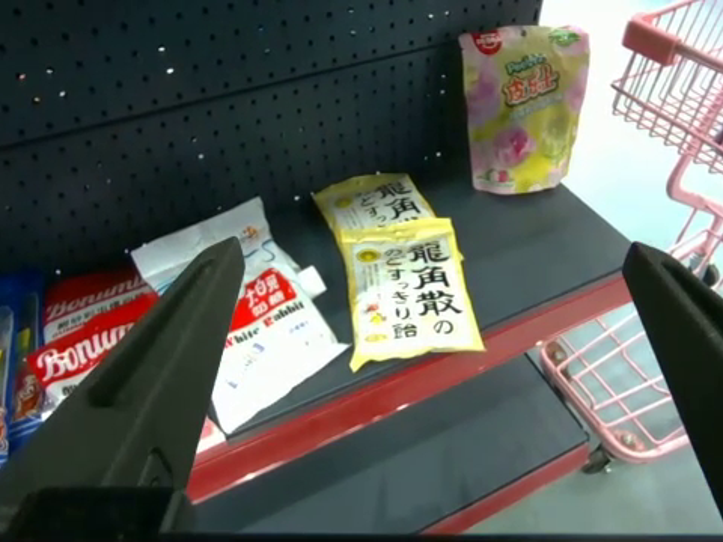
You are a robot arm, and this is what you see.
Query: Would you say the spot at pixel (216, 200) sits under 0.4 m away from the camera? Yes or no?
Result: No
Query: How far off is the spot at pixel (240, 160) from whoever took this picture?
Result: About 0.609 m
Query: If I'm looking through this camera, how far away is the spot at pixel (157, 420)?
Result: About 0.083 m
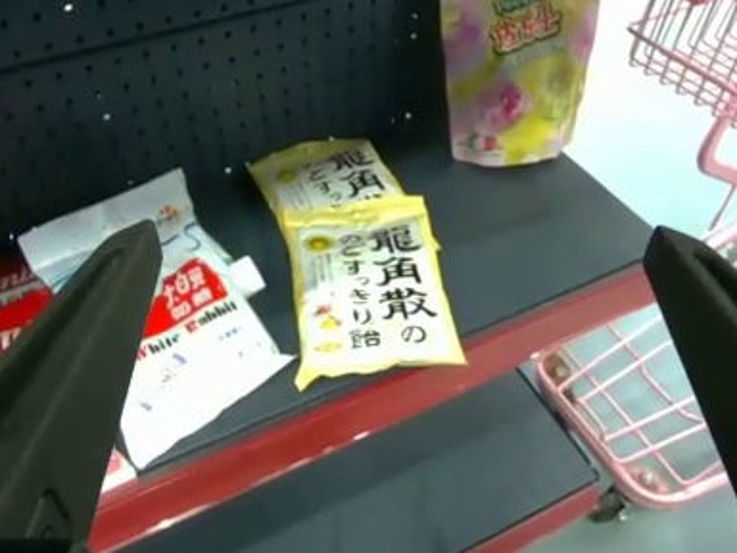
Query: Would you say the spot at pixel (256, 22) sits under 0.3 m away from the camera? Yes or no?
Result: No
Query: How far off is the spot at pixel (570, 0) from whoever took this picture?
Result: About 0.618 m
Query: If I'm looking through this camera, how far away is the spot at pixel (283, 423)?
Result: About 0.476 m
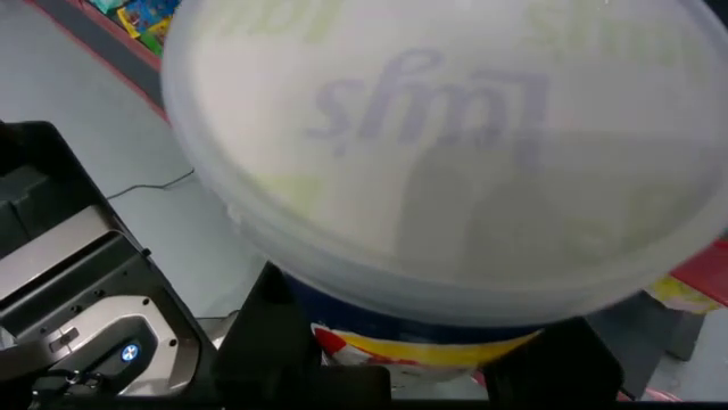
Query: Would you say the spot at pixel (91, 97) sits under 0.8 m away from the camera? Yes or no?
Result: No
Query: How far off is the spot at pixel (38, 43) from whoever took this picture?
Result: About 1.830 m
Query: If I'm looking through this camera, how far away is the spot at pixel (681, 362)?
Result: About 1.022 m
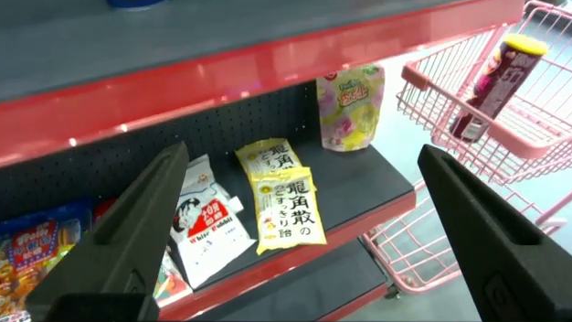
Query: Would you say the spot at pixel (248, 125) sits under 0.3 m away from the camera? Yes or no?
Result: No
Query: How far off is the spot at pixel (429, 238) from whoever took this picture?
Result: About 1.166 m
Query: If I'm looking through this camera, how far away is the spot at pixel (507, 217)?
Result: About 0.088 m
